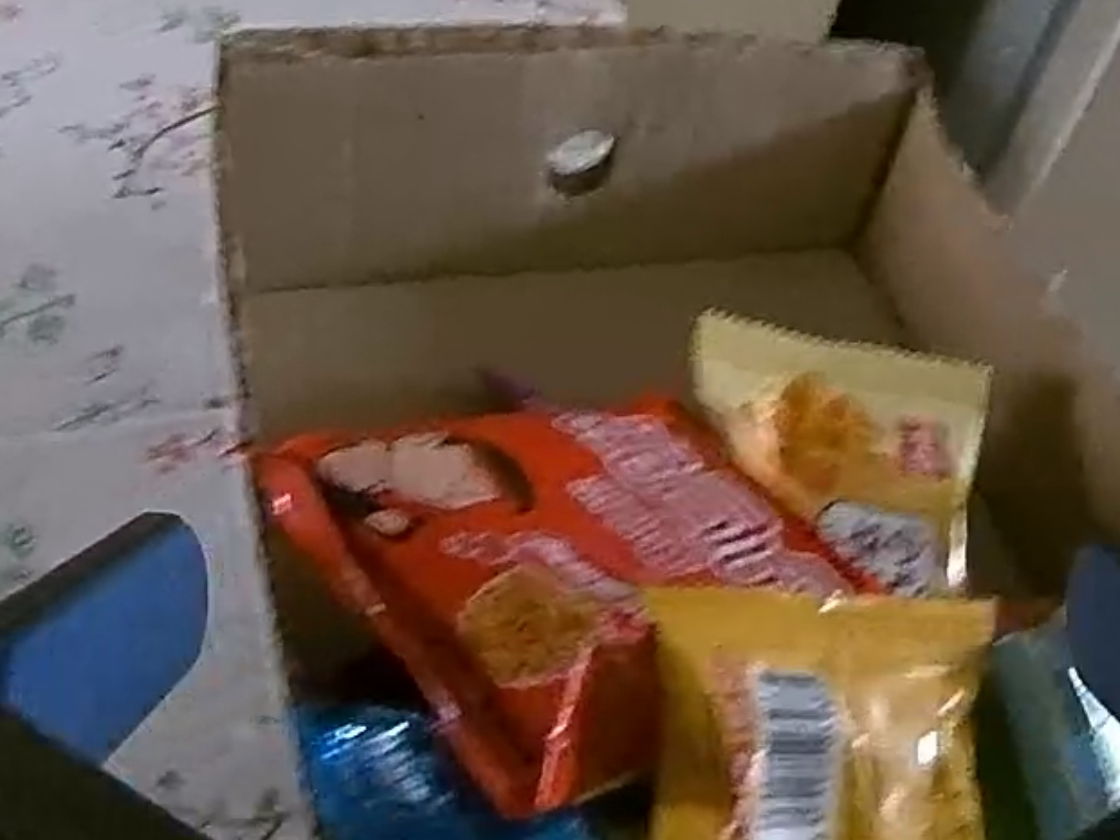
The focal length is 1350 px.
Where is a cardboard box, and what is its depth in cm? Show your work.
Pixel: (399, 235)
Edges: (219, 169), (1087, 350)
Size in pixels = √((1087 − 219)² + (350 − 169)²) = 887 px
Real size ≈ 21.3 cm
Depth = focal length × real size ÷ size in pixels = 1350 × 21.3 ÷ 887 = 32.4 cm
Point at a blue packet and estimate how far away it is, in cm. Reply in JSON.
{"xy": [399, 813], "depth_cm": 18.5}
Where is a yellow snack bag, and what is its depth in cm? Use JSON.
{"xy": [861, 438], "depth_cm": 28.4}
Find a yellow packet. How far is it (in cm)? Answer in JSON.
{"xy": [821, 723], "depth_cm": 18.9}
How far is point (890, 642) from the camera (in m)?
0.207
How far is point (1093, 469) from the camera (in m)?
0.305
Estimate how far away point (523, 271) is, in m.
0.360
